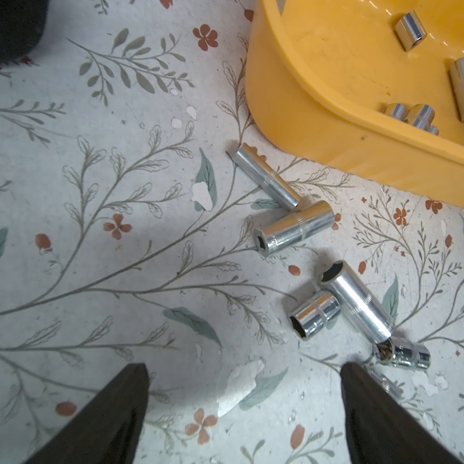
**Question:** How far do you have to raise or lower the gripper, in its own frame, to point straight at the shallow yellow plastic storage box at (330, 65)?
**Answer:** The TCP, moving up or down in the gripper's own frame to center on the shallow yellow plastic storage box at (330, 65), needs to go 4.0 inches up.

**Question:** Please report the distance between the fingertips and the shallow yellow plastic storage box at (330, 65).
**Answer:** The shallow yellow plastic storage box at (330, 65) sits 7.4 inches from the gripper's fingertips.

